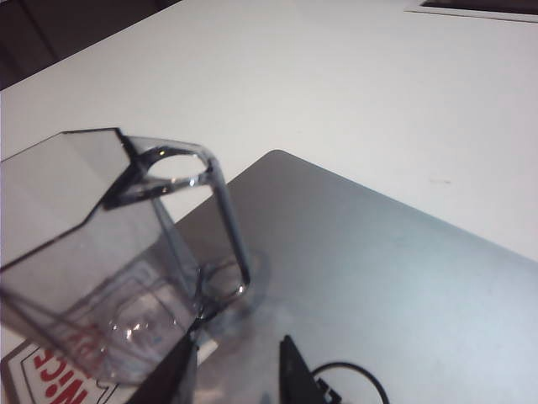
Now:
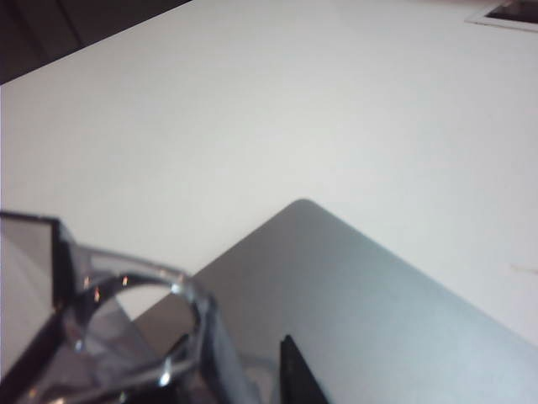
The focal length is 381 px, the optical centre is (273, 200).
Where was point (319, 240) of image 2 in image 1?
[288, 177]
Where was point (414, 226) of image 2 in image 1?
[360, 166]
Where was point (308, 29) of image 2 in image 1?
[274, 26]
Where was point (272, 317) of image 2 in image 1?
[256, 228]
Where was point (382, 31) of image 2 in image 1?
[337, 23]
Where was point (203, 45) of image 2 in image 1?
[182, 44]
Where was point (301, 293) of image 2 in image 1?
[276, 211]
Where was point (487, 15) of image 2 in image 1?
[422, 4]
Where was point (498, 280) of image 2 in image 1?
[418, 193]
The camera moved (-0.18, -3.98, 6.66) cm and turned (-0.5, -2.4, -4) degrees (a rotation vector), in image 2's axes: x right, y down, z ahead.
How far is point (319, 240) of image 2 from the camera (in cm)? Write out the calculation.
Same point in image 1: (288, 177)
Lens distortion: small
Without the rotation = (288, 177) rotated by (0.5, 2.4, 4) degrees = (306, 175)
Shift in y = 175 - 240 = -65 px
Pixels from centre = 175 - 200 = -25 px
Depth = (focal length · move down - pixels from centre · move ahead) / shift = (381 · (-3.98) - (-25) · 6.66) / (-65) = (-1516.38 - (-166.5)) / (-65) = -1349.88 / (-65) = 20.8 cm
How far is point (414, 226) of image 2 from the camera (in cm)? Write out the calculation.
Same point in image 1: (360, 166)
Lens distortion: small
Without the rotation = (360, 166) rotated by (0.5, 2.4, 4) degrees = (379, 169)
Shift in y = 169 - 226 = -57 px
Pixels from centre = 169 - 200 = -31 px
Depth = (focal length · move down - pixels from centre · move ahead) / shift = (381 · (-3.98) - (-31) · 6.66) / (-57) = (-1516.38 - (-206.46)) / (-57) = -1309.92 / (-57) = 23.0 cm
